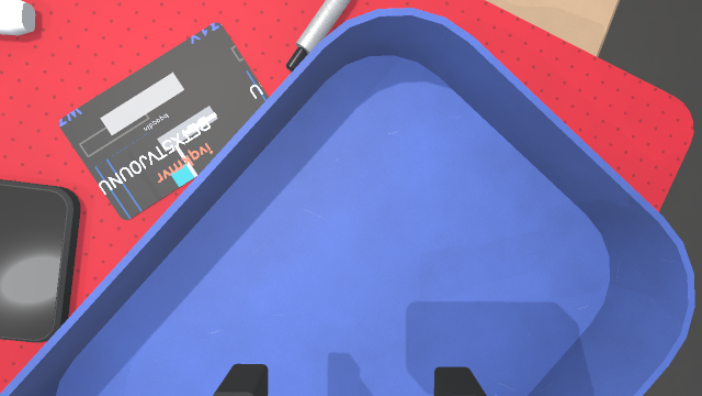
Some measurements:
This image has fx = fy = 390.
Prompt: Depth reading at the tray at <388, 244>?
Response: ~182 millimetres.

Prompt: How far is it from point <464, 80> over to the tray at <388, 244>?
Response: ~79 millimetres.

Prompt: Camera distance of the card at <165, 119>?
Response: ~179 millimetres.

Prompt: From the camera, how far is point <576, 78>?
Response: ~188 millimetres.

